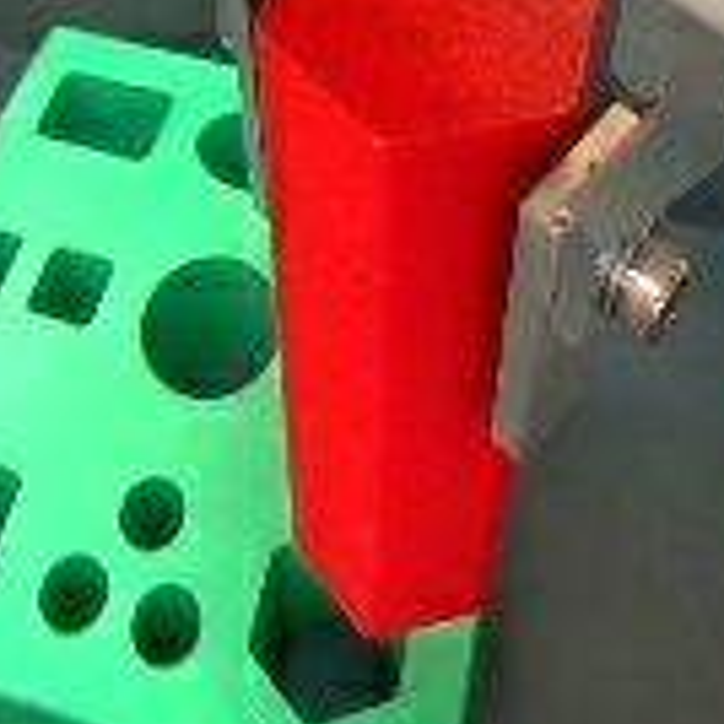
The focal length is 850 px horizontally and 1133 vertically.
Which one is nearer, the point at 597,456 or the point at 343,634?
the point at 343,634

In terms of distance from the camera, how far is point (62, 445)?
289mm

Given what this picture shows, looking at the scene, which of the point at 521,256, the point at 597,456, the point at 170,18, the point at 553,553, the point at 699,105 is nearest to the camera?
the point at 699,105

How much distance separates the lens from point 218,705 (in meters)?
0.246

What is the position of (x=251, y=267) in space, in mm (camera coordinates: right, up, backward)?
(-43, 27, -331)

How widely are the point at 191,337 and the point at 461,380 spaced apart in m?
0.227

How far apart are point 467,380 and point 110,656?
160 millimetres

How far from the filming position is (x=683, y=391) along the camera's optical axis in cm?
37.1

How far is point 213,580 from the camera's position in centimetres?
26.6

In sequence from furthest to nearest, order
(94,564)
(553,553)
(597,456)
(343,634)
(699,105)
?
1. (597,456)
2. (553,553)
3. (343,634)
4. (94,564)
5. (699,105)

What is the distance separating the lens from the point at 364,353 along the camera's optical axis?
0.449ft

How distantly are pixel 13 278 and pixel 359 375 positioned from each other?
0.230 meters

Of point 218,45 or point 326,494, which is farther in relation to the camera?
point 218,45

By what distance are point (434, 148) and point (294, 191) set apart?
2.8 centimetres

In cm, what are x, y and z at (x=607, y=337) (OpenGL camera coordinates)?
(11.1, 0.8, -38.3)

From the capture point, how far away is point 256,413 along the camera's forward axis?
298 millimetres

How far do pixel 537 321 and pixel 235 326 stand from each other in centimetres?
24.4

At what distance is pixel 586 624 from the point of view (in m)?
0.316

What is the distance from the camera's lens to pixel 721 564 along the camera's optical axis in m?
0.330

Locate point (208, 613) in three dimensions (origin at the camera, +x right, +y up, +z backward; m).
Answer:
(-0.048, -0.059, -0.260)

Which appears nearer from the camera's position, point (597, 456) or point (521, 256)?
point (521, 256)

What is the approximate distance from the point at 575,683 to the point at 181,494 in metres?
0.152

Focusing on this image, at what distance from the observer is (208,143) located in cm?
37.4
